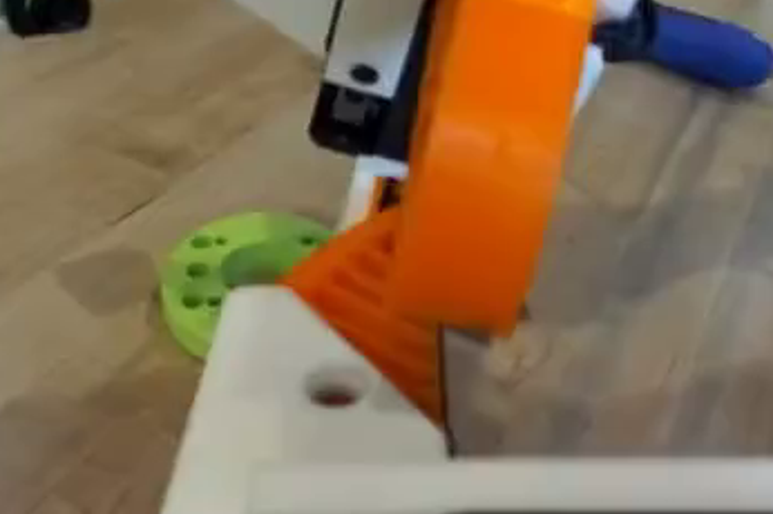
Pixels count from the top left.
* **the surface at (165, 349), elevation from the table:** 0 cm
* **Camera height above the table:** 28 cm
